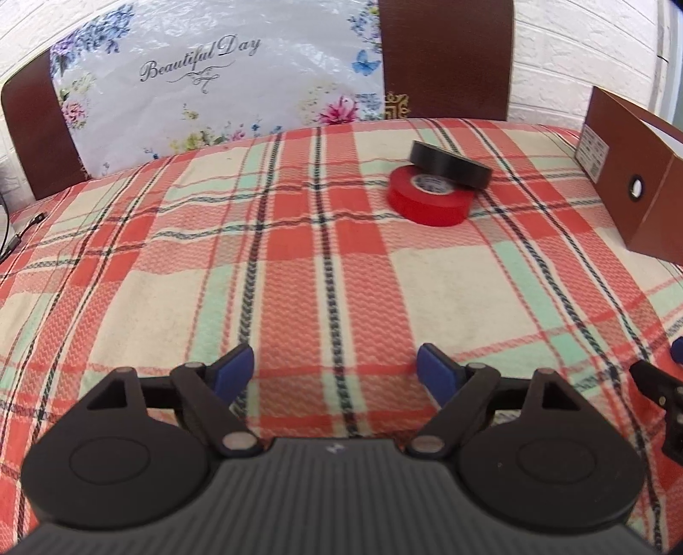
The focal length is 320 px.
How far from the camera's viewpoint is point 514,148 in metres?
0.310

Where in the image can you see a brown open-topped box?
[632,192]

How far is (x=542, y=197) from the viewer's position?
0.817 feet

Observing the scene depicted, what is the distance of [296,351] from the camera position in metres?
0.158

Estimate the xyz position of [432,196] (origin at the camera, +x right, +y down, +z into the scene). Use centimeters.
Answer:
(7.4, -5.9, 22.5)

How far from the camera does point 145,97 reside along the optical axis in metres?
0.328

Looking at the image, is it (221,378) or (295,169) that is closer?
(221,378)

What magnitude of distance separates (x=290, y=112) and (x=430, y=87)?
0.195m

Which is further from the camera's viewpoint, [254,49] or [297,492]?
[254,49]

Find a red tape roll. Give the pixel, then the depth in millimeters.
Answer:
(429,202), 220 millimeters

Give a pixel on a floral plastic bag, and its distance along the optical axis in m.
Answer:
(214, 86), 0.338 m

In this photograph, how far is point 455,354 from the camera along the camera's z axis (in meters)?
0.151

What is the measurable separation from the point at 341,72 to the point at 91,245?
35.1cm

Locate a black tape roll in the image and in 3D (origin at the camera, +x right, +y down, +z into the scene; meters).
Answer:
(450, 165), at (0.092, -0.086, 0.226)

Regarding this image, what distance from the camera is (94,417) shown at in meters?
0.056

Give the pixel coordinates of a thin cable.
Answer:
(17, 237)

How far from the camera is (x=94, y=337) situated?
16.8cm

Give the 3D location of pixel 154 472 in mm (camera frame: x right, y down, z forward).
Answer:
(-34, 38, 45)

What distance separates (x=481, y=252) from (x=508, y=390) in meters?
0.138

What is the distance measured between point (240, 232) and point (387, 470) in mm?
206

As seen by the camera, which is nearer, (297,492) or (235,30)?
(297,492)

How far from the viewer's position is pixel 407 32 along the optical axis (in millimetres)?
312
